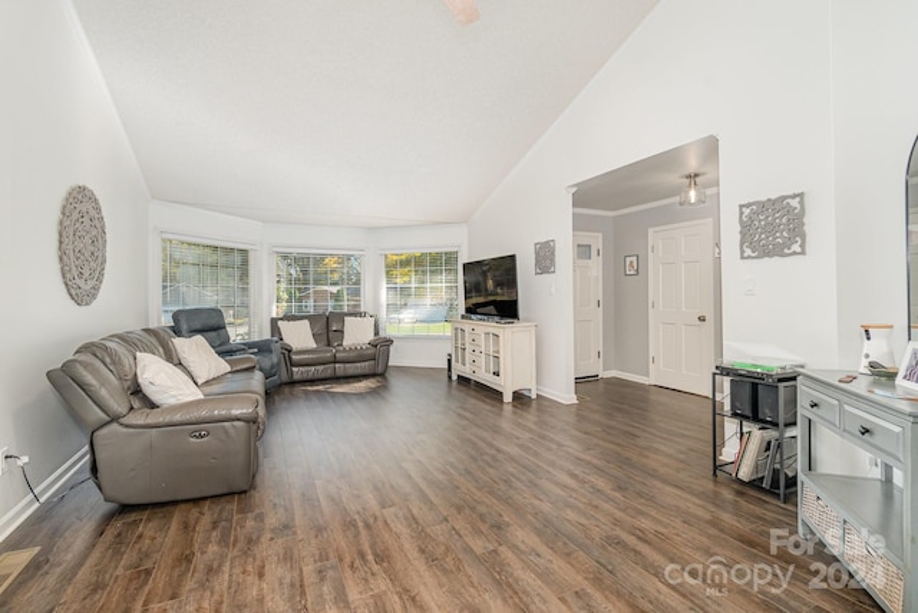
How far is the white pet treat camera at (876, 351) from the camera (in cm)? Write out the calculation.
Opposite edges: (869, 323), (869, 373)
True size ≈ 22.5 cm
Size in the image = 373 - 323 = 50 px
Focal length ≈ 420 px
Distance from the camera = focal length · true size / size in the image = 420 · 22.5 / 50 = 189.0 cm
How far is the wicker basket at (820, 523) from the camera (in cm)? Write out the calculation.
Opposite edges: (805, 483), (837, 554)
True size ≈ 33.6 cm
Size in the image = √((837 - 805)² + (554 - 483)²) = 78 px
Distance from the camera = focal length · true size / size in the image = 420 · 33.6 / 78 = 180.9 cm
